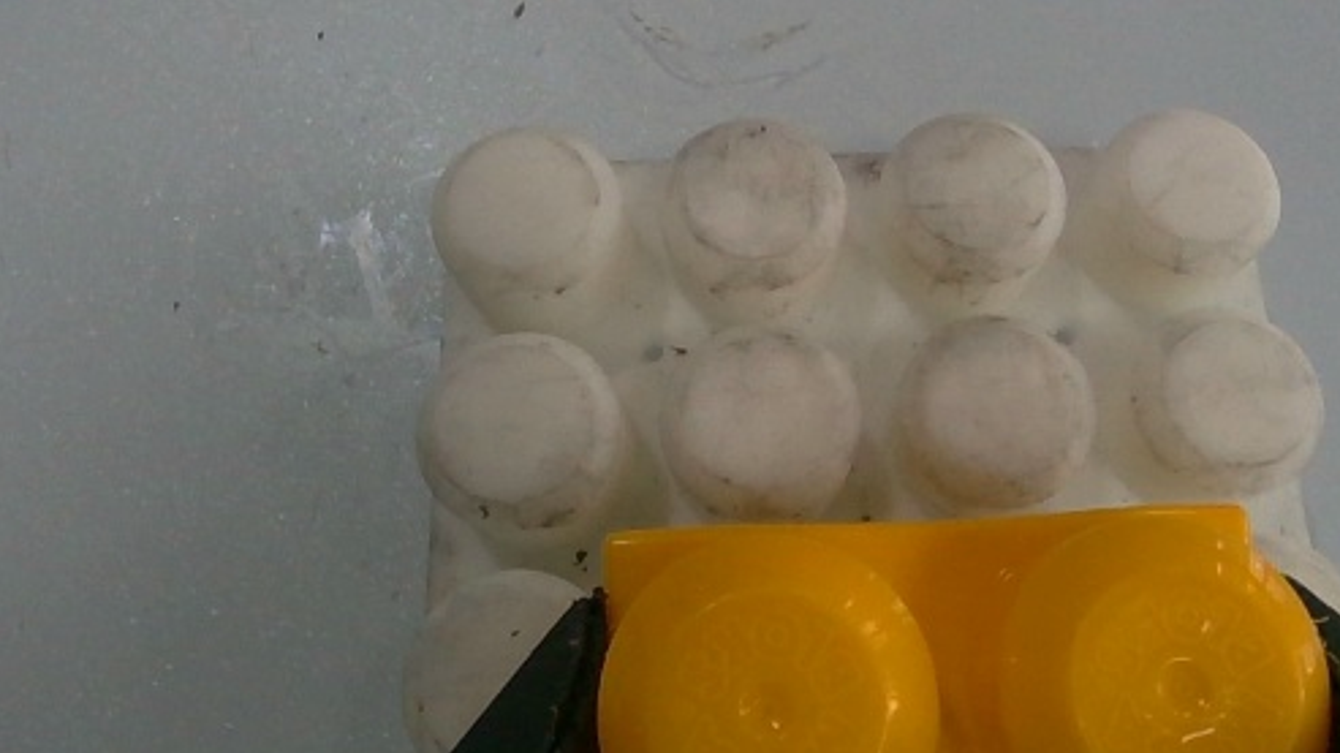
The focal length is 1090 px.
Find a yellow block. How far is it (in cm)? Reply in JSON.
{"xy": [833, 697], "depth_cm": 7.7}
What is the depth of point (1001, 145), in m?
0.128
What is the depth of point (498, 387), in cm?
12.2
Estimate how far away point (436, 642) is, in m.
0.115
